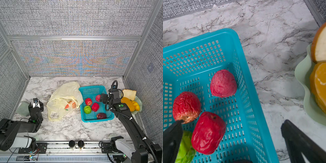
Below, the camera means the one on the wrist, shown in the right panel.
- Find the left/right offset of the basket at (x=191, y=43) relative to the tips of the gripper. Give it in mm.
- Left 103 mm.
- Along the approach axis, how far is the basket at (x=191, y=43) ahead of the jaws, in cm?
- Roughly 18.7 cm.
